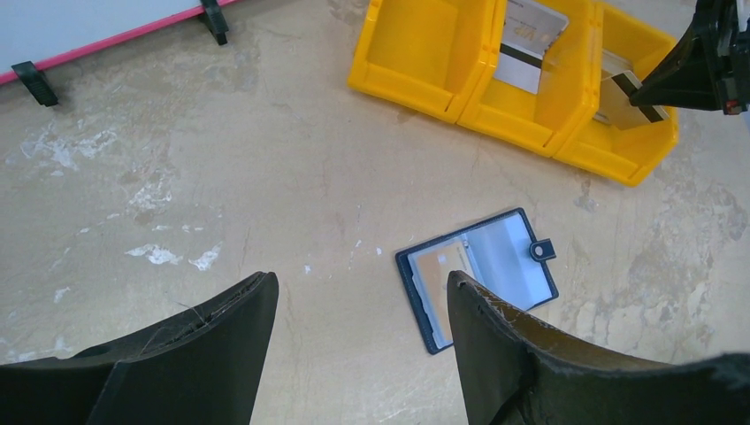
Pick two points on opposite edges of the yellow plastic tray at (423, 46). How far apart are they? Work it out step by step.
True span ≈ 12.2 cm
Edge pixels: (362, 27), (487, 64)
Span in the image = √((487 - 362)² + (64 - 27)²) = 130 px
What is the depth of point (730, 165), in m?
0.55
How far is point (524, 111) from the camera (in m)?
0.46
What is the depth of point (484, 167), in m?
0.43
